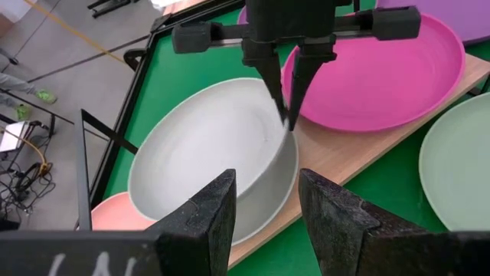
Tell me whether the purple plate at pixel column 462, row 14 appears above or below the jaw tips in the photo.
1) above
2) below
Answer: 1) above
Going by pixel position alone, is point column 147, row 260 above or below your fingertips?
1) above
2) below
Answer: 2) below
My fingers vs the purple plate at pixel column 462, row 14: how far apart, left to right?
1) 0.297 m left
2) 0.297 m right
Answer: 2) 0.297 m right
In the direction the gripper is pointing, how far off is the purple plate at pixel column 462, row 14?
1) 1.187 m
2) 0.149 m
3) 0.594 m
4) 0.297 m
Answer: 4) 0.297 m
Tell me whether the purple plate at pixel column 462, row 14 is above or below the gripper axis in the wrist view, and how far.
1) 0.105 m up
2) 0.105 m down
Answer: 1) 0.105 m up
